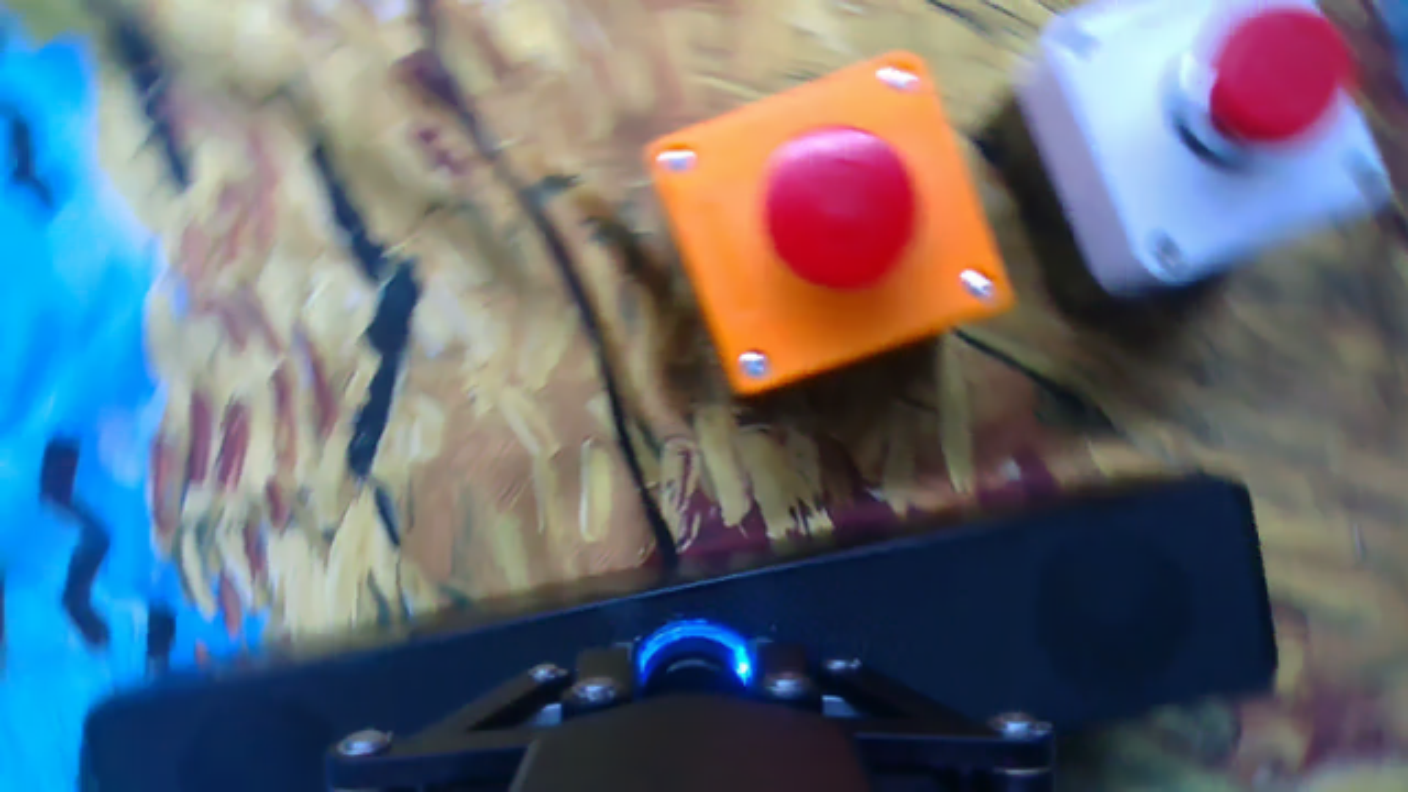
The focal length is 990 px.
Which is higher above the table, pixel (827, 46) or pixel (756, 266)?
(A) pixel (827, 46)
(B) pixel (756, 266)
(B) pixel (756, 266)

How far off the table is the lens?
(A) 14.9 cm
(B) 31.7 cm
(B) 31.7 cm

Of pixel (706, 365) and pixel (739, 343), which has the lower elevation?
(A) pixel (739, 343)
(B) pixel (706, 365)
(B) pixel (706, 365)

